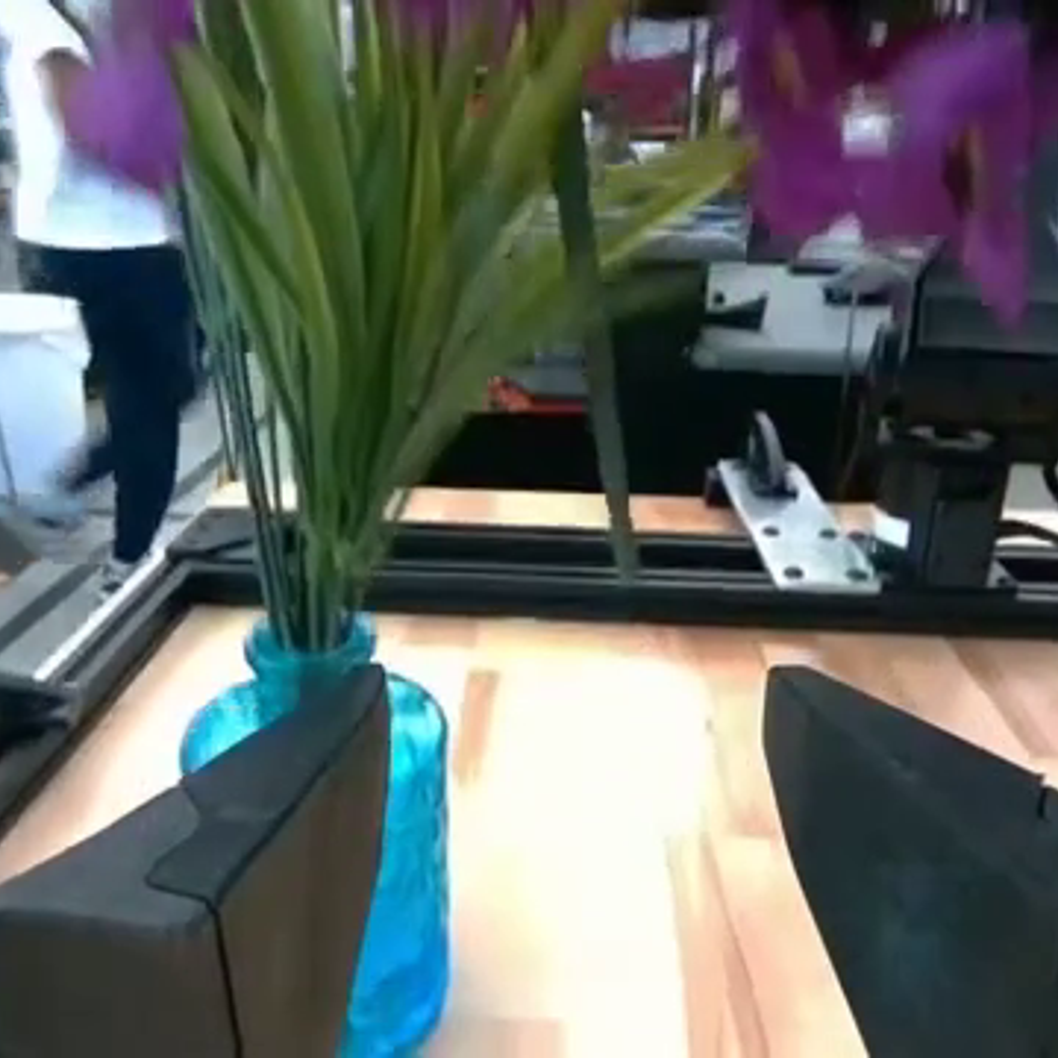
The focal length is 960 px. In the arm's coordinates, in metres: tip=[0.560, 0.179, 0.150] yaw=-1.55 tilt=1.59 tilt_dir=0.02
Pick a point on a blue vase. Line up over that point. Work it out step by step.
Blue vase: at (412, 853)
Spot straight below the gripper: below the picture
Offset right in the picture ≈ -0.030 m
Offset up in the picture ≈ 0.085 m
Picture right, in the arm's axes = (cos(yaw), sin(yaw)) = (cos(-1.55), sin(-1.55)) = (0.021, -1.000)
Picture up, in the arm's axes = (-sin(yaw), cos(yaw)) = (1.000, 0.021)
Move = offset right × picture right + offset up × picture up = -0.030 × (0.021, -1.000) + 0.085 × (1.000, 0.021) = (0.084, 0.032) m
New position = tip + move = (0.560, 0.179) + (0.084, 0.032) = (0.644, 0.211) m
Distance to move = √(0.084² + 0.032²) = 0.090 m
Lined up already (within 0.02 m)? 0.090 ≥ 0.02, so no
